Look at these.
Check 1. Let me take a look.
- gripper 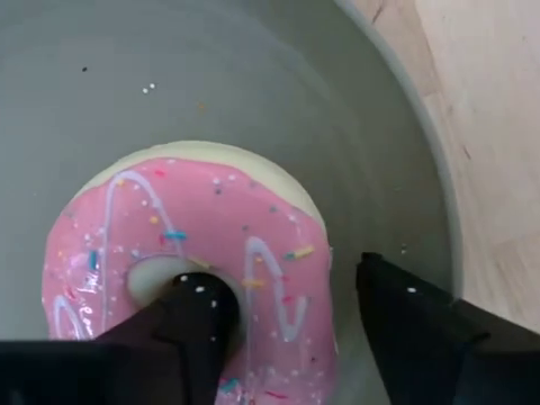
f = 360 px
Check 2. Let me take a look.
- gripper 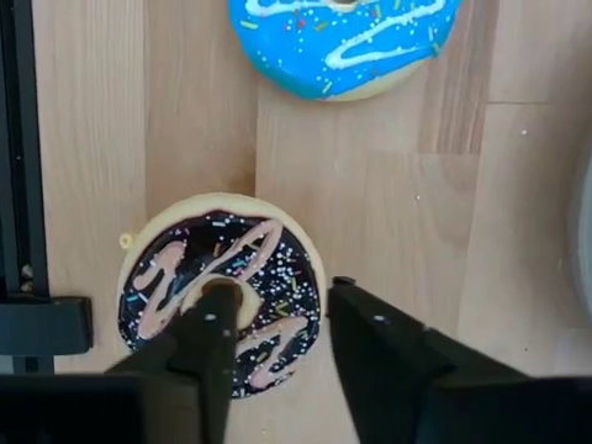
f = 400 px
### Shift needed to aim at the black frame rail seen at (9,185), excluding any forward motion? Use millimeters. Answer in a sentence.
Jog 112 mm left and 11 mm up.

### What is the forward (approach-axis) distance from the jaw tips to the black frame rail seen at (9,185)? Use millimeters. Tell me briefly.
69 mm ahead.

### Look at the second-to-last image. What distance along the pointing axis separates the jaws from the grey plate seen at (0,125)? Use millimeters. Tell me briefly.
23 mm along the approach axis.

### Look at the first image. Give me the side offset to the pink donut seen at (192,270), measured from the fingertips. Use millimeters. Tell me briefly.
Best guess: 26 mm left.

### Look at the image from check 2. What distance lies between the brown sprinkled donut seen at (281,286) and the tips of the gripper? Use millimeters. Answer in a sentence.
The brown sprinkled donut seen at (281,286) is 39 mm away.

